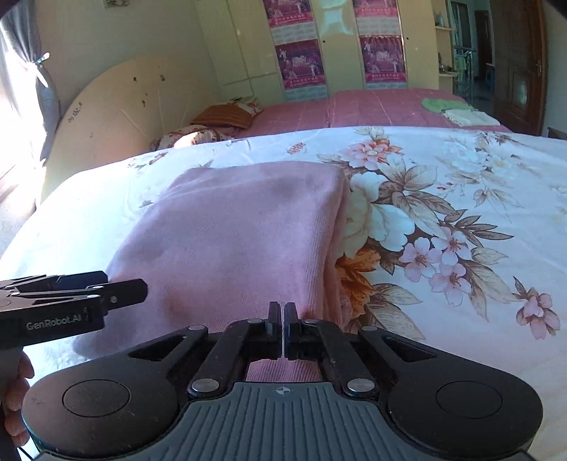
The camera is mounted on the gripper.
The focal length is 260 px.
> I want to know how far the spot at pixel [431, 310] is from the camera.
approximately 0.169 m
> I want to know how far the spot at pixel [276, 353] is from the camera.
approximately 0.094 m
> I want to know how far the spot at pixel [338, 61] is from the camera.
approximately 1.885 m
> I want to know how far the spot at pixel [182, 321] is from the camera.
approximately 0.168 m
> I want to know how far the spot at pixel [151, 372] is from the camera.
approximately 0.057 m
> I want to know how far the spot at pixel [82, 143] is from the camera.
approximately 0.839 m
